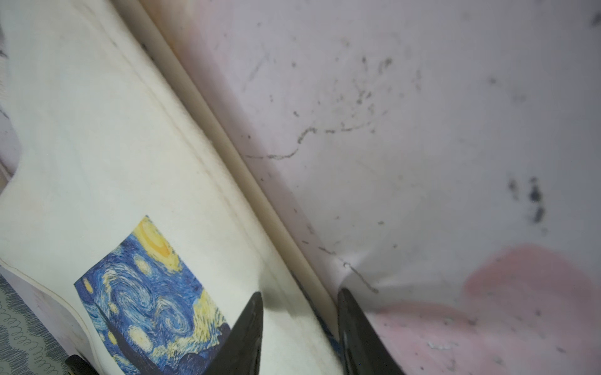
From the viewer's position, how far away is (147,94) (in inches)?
3.26

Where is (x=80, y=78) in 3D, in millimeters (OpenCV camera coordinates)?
(-99, -44, 95)

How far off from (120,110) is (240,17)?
66 millimetres

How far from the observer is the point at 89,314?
0.234 meters

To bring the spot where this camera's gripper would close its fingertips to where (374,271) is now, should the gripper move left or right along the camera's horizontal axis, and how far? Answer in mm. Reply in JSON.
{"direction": "right", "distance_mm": 31}

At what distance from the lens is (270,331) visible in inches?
4.37

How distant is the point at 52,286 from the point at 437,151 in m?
0.415

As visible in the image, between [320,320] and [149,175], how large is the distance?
0.341 ft

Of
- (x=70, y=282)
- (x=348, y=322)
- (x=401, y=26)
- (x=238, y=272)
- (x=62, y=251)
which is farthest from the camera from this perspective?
(x=70, y=282)

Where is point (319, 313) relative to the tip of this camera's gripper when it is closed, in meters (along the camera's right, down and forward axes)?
(0.010, 0.007, 0.003)

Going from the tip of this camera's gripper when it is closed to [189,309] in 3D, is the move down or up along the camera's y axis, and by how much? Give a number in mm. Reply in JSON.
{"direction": "down", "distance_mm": 26}

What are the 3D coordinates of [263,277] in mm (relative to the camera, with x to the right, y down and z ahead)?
(-16, 41, 99)

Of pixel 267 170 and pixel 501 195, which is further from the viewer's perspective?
pixel 267 170

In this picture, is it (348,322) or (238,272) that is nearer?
(348,322)

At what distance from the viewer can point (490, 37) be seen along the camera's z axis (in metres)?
0.051

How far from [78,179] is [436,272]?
20.1 centimetres

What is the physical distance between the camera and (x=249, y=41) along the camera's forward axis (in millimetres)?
72

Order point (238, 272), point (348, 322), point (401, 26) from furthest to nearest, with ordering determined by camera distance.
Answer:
1. point (238, 272)
2. point (348, 322)
3. point (401, 26)

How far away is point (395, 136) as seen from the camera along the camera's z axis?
0.216 feet

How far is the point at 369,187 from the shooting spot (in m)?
0.075

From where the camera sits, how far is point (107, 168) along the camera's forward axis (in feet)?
0.375

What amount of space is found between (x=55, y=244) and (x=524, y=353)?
0.339 metres

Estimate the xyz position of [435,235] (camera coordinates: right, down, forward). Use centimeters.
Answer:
(4.7, 1.7, 7.2)

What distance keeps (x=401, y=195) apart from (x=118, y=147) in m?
0.128

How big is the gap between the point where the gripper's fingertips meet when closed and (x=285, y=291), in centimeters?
0.8

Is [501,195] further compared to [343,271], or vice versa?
[343,271]

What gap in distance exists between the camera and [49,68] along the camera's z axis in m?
0.102
